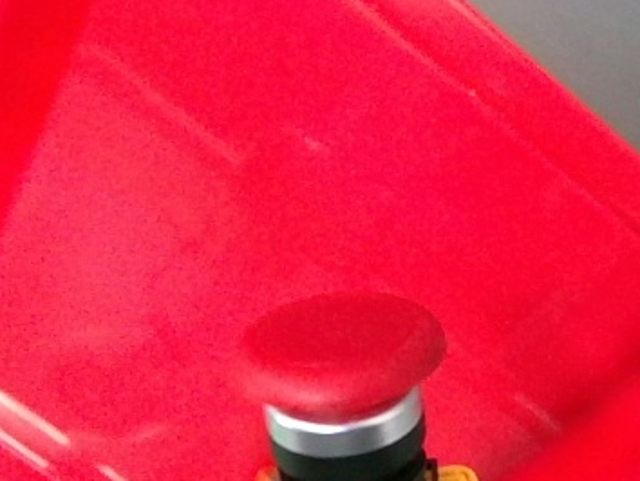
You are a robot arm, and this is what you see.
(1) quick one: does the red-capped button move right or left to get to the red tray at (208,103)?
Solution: left
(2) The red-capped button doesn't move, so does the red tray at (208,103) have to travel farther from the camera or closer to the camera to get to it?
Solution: closer
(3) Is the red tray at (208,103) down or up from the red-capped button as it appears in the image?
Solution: up
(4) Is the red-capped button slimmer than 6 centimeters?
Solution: yep
